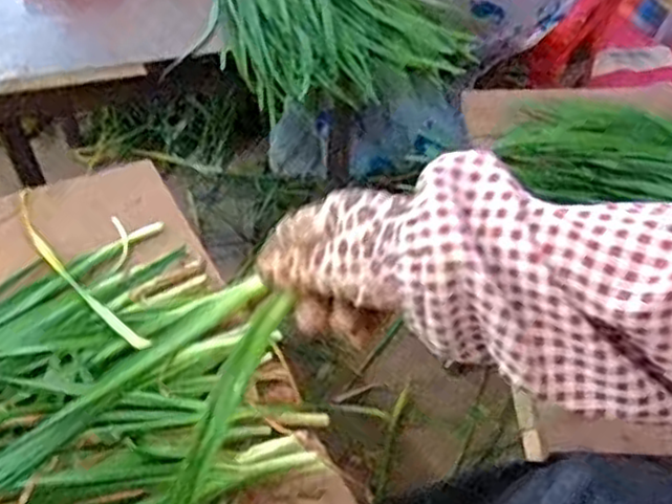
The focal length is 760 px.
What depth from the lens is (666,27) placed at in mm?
1781

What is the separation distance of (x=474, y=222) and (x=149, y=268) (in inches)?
15.41

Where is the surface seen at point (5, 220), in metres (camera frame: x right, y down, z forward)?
(-0.338, -0.032, 0.753)

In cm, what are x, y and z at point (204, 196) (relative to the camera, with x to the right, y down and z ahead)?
(-24.1, -10.1, 138.0)

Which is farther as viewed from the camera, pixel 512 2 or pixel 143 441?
pixel 512 2

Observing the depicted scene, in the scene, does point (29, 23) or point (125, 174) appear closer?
point (125, 174)

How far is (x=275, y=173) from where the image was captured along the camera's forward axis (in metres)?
1.37

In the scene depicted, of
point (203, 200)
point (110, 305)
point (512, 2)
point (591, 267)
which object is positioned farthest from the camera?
point (203, 200)

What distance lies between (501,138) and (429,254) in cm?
44.7

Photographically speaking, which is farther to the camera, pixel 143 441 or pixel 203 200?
pixel 203 200

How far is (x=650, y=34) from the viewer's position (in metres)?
1.76

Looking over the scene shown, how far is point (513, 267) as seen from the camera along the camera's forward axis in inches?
13.35

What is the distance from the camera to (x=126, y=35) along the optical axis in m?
0.96

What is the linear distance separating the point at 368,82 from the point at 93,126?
0.76 m

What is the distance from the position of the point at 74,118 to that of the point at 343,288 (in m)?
1.22

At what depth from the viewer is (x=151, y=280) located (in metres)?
0.65

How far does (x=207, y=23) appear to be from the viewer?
3.094 ft

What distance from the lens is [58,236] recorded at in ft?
2.39

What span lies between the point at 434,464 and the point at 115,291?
53.5 centimetres

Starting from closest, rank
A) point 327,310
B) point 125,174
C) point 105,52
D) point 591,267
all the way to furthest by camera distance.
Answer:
point 591,267, point 327,310, point 125,174, point 105,52

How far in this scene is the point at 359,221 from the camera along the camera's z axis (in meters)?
0.37

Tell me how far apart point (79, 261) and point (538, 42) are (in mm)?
836

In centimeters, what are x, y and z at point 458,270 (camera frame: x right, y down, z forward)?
(5.3, 0.8, 33.6)
